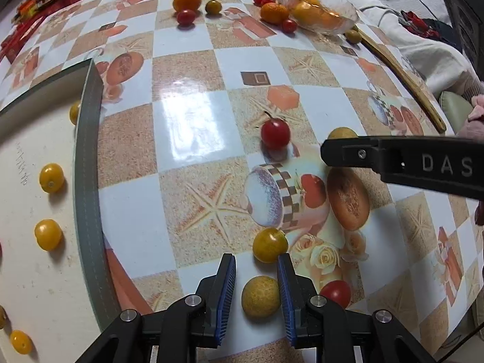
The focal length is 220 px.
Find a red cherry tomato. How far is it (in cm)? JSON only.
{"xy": [276, 133], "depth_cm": 14.3}
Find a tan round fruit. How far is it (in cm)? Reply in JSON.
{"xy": [260, 300], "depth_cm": 11.1}
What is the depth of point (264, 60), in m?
0.18
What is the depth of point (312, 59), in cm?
20.1
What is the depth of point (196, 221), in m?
0.13
